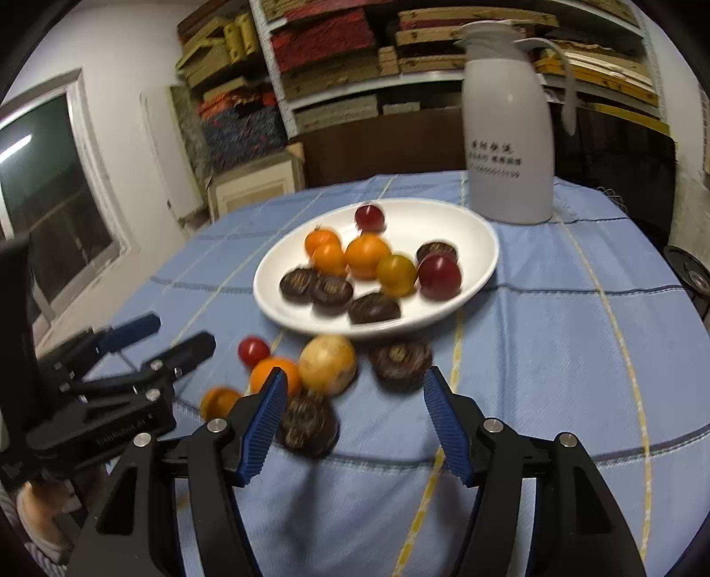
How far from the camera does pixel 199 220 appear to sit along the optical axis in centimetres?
136.3

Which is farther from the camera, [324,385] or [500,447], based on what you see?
[324,385]

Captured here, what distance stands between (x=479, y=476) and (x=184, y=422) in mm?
234

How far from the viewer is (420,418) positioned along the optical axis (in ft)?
0.529

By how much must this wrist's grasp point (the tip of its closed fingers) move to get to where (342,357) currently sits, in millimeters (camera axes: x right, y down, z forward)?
(-10, -1, 44)

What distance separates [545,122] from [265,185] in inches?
49.35

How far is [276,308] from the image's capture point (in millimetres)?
248

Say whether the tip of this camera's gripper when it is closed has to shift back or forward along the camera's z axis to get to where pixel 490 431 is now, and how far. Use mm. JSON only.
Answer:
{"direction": "back", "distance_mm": 58}

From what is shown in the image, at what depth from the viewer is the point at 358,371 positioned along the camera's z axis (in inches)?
7.98

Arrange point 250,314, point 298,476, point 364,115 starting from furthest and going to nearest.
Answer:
point 364,115 → point 250,314 → point 298,476

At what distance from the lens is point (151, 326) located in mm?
177

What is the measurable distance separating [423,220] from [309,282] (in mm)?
180

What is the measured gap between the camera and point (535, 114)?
0.743 ft

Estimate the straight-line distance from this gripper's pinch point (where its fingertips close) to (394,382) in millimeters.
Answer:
50

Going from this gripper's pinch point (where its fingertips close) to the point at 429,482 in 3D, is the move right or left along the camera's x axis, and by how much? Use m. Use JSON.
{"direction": "right", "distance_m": 0.040}

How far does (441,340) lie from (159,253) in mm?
1480

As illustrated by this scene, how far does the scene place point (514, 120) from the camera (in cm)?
24.0

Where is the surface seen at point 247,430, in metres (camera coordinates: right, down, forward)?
(-0.035, 0.041, 0.075)

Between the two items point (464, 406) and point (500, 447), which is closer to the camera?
point (500, 447)

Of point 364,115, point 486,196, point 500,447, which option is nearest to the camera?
point 500,447

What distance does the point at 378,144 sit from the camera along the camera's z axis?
1.025 meters

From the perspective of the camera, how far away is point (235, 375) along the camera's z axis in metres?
0.223

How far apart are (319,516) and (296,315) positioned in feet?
0.578

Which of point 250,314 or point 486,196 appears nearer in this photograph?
point 250,314

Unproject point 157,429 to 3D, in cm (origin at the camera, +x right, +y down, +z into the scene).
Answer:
(-9.1, 5.8, 9.0)

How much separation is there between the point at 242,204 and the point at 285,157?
1.197ft

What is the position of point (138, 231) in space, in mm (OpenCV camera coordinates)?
(-1104, -360, 1021)
